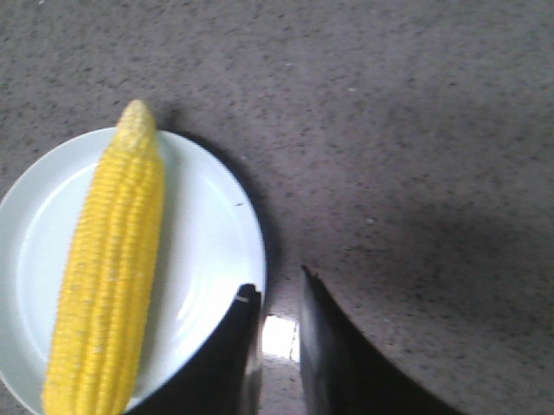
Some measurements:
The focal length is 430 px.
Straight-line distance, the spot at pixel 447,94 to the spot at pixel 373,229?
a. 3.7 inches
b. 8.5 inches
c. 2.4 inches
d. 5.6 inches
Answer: a
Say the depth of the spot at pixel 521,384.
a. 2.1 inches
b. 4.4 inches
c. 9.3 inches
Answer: c
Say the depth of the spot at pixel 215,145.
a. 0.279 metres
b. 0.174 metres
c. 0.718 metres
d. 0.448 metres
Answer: a
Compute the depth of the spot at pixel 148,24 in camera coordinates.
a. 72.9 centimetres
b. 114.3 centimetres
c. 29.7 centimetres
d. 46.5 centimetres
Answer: c
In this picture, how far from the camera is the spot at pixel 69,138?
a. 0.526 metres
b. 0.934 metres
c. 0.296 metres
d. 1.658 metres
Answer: c
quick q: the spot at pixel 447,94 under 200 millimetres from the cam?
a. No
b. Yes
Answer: a
